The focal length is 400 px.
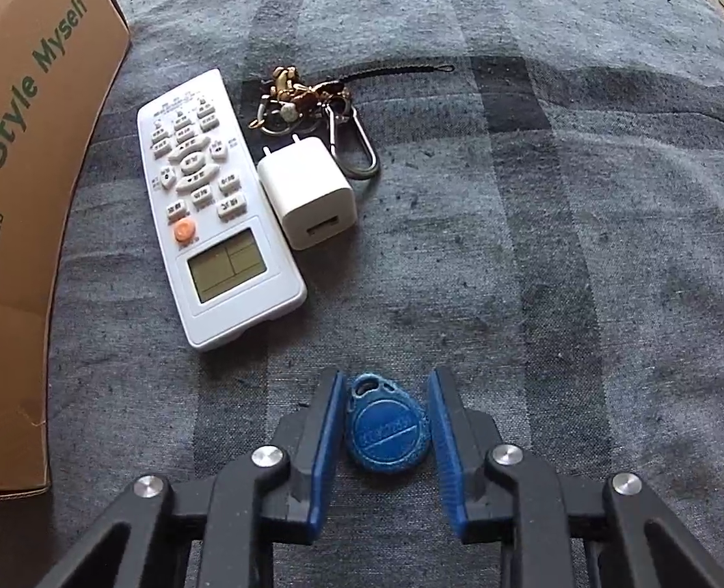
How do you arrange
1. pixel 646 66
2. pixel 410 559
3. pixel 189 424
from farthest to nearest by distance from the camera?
pixel 646 66
pixel 189 424
pixel 410 559

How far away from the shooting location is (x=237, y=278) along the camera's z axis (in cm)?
13.7

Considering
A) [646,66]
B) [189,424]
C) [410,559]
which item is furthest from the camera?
[646,66]

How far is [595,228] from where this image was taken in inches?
5.26

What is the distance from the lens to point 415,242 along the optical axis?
143mm

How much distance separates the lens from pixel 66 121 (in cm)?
15.6

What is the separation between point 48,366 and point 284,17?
0.734 feet

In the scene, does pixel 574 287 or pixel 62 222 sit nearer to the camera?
pixel 574 287

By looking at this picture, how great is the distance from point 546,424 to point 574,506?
0.053m

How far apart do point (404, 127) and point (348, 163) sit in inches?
1.14

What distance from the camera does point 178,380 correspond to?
0.447 ft

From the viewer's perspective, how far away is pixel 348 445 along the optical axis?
11.7cm

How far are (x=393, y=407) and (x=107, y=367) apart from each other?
0.384ft

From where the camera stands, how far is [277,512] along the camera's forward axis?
0.070m

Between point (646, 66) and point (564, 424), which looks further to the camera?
point (646, 66)

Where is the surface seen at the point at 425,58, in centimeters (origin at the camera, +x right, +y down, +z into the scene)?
(3.0, -11.4, 16.9)

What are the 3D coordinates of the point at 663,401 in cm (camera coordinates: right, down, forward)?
(10.7, 4.0, 11.0)

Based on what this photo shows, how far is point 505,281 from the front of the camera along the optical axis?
13.3 cm

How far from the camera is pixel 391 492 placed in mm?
118

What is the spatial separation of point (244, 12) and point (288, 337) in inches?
8.04

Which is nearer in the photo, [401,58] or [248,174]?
[248,174]

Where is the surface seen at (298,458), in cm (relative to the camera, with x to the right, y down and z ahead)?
(-1.4, 3.6, 8.3)

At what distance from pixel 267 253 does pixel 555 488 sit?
0.113m
